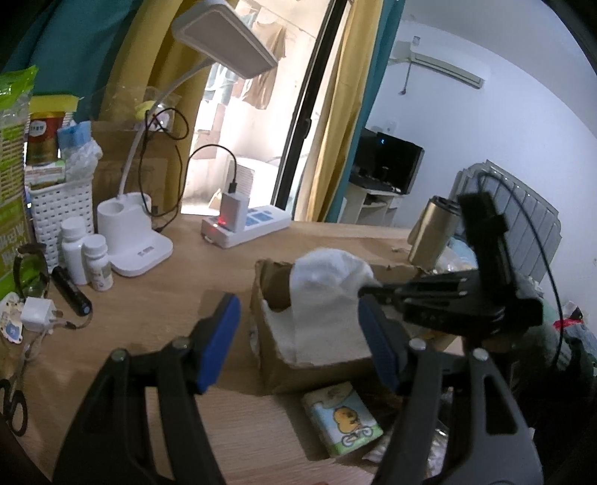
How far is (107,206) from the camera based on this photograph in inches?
8.73

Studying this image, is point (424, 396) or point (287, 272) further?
point (287, 272)

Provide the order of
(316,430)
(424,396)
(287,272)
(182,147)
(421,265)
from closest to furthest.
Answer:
(424,396) < (316,430) < (287,272) < (182,147) < (421,265)

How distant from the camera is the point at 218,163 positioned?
232.4 cm

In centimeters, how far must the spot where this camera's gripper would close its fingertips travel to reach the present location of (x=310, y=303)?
9.3

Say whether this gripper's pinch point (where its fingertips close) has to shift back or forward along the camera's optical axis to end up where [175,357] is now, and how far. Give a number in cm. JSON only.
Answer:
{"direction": "back", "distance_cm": 6.5}

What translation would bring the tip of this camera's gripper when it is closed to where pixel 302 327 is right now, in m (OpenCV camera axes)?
(0.006, 0.046, 0.074)

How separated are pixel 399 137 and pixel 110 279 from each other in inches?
92.04

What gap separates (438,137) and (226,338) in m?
2.380

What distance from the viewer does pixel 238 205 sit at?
0.340m

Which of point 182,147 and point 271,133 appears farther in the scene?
point 271,133

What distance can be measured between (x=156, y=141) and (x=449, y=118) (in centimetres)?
237.1

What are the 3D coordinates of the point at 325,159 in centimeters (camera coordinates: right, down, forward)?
(13.3, -37.8, 100.0)

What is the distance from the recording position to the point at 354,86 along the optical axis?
0.866 metres

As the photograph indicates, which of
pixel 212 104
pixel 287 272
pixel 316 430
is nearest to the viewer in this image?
pixel 316 430

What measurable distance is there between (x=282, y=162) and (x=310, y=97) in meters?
0.421

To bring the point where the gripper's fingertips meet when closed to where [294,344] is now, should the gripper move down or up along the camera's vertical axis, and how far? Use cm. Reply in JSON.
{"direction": "down", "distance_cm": 5.7}

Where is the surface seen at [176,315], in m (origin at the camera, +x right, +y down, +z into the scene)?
(-0.131, 0.081, 0.214)

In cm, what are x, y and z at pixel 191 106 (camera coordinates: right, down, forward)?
(-22.3, -28.6, 38.6)

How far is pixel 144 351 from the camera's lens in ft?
0.527

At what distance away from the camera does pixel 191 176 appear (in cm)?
217.1

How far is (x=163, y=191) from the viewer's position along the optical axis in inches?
14.21

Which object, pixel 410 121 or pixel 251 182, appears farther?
pixel 251 182

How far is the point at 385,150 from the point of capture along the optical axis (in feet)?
5.838

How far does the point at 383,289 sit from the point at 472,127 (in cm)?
235.7

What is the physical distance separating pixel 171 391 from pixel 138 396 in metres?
0.023

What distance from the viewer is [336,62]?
2.812 feet
